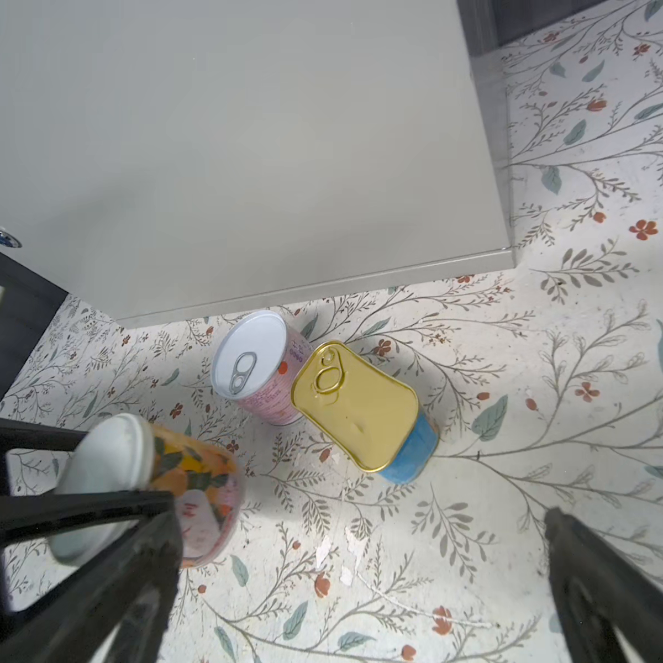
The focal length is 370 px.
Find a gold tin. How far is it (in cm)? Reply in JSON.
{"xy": [351, 399], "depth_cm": 24.8}
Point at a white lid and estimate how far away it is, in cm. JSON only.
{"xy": [259, 335], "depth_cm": 30.6}
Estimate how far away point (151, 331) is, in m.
0.509
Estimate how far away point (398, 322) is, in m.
0.325
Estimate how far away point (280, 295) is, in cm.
39.5
